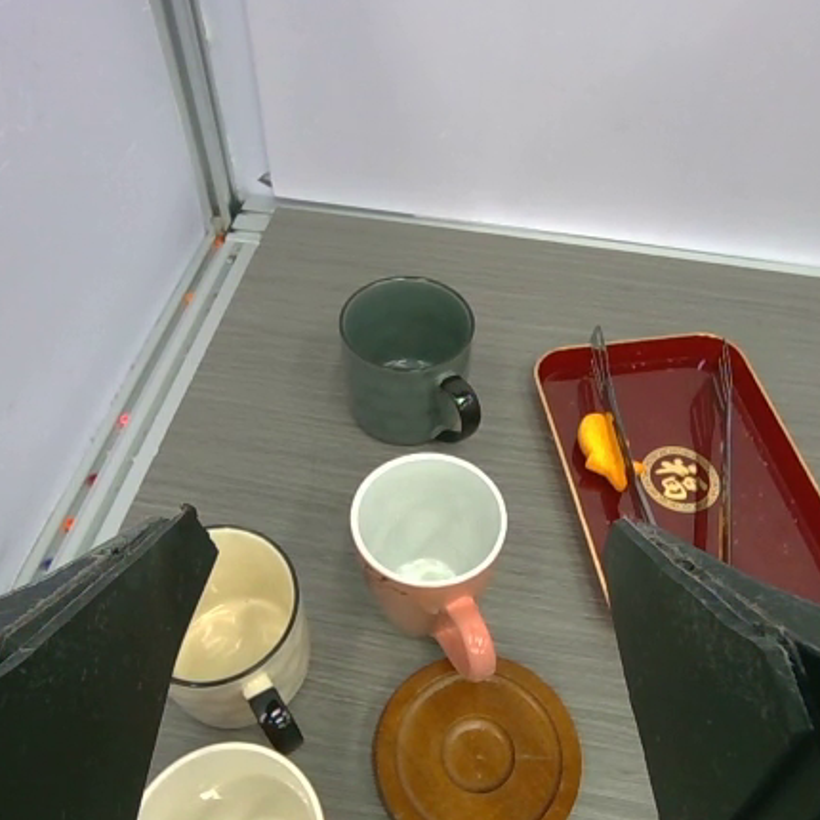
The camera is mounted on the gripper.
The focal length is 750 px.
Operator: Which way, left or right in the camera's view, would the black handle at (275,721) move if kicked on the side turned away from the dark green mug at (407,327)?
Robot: Right
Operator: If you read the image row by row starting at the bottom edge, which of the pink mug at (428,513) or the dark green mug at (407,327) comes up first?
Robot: The pink mug
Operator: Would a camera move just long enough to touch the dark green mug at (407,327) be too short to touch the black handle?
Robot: No
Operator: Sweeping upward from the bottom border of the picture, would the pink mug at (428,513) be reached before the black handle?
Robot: No
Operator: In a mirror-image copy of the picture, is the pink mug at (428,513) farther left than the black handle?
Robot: Yes
